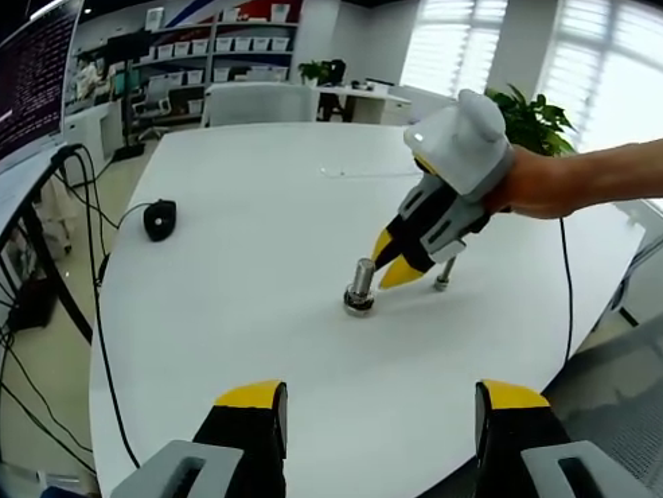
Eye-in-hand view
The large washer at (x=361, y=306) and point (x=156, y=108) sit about 179.5 in from each other.
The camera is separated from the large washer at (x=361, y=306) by 12.6 in.
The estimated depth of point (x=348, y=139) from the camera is 37.9 in.
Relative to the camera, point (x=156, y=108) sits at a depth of 129.4 in.
